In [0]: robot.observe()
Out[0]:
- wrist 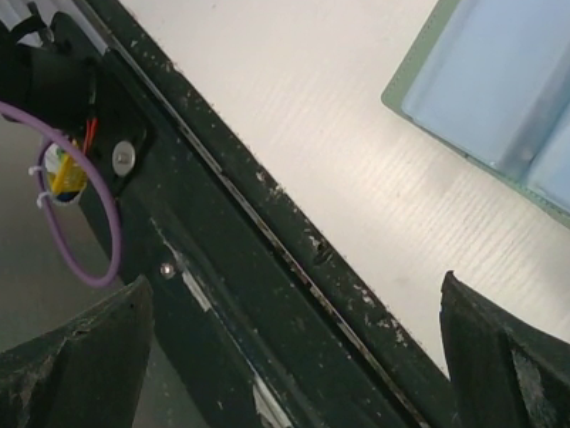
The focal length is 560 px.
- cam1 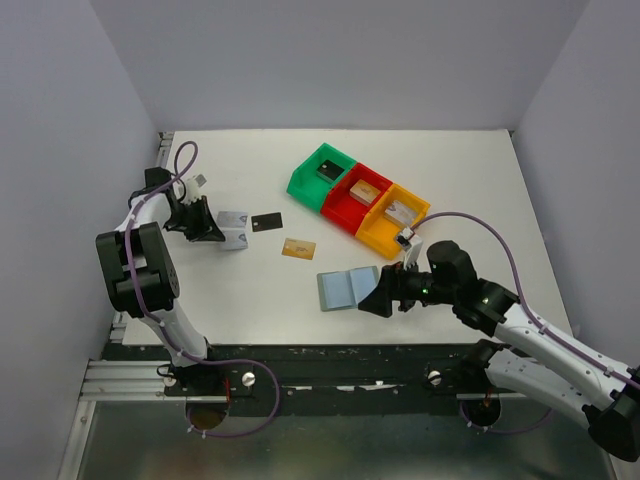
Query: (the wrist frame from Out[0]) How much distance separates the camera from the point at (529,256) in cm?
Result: 24.3 centimetres.
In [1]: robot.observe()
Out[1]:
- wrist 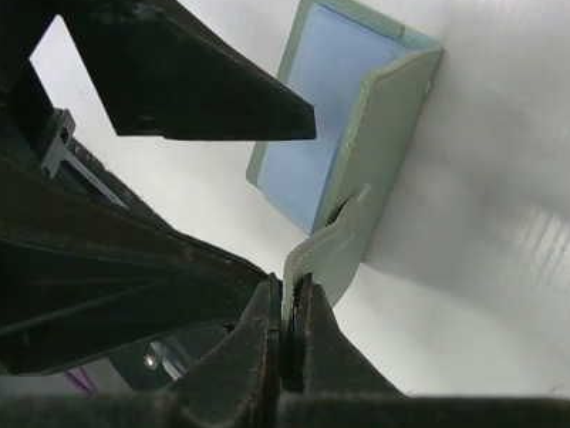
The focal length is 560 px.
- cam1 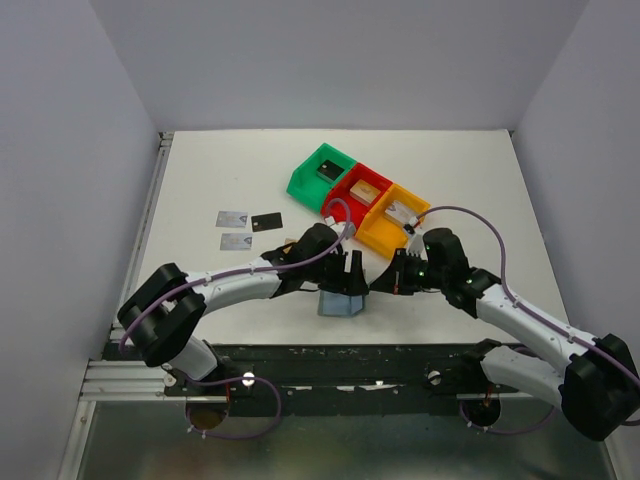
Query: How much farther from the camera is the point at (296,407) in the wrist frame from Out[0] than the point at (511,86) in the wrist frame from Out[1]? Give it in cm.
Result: 13.8 centimetres.
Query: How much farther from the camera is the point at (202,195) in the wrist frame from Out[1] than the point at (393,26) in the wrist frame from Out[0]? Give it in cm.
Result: 4.9 centimetres.
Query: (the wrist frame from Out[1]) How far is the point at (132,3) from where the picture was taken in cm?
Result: 17.5 centimetres.
